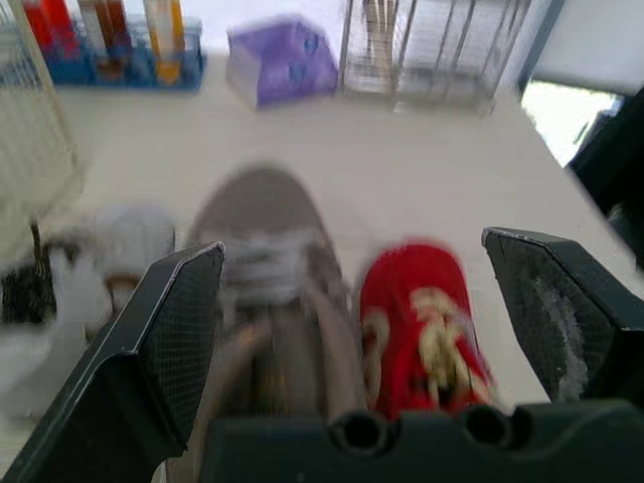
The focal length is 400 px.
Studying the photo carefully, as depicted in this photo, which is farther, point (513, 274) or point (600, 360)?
point (513, 274)

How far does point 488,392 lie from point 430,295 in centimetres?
6.6

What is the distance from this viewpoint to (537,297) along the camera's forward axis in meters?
0.078

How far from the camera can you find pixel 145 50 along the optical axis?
0.458 meters

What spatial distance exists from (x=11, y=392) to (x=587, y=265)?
0.730ft

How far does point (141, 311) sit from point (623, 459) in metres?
0.068

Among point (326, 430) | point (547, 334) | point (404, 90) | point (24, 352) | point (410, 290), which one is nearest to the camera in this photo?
point (326, 430)

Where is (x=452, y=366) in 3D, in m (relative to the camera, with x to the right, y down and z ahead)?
(0.060, 0.059, 0.184)

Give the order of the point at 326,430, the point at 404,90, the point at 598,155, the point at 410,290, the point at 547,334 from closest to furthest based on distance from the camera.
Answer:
the point at 326,430 → the point at 547,334 → the point at 410,290 → the point at 404,90 → the point at 598,155

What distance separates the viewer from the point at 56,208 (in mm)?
309

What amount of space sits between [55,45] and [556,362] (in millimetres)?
561

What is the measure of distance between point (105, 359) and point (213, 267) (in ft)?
0.140

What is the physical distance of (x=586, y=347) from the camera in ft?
0.210

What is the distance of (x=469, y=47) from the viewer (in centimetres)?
45.4

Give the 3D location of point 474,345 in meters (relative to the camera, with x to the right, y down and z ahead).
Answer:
(0.079, 0.055, 0.205)

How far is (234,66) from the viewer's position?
18.46 inches

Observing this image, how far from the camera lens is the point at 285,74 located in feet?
1.503

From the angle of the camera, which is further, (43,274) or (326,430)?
(43,274)

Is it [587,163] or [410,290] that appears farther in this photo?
[587,163]

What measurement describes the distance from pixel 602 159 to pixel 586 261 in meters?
0.852

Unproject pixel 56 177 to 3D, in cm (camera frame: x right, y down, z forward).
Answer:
(-23.3, -5.6, 33.5)

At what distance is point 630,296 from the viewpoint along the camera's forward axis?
0.063m

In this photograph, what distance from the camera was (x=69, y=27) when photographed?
441 mm
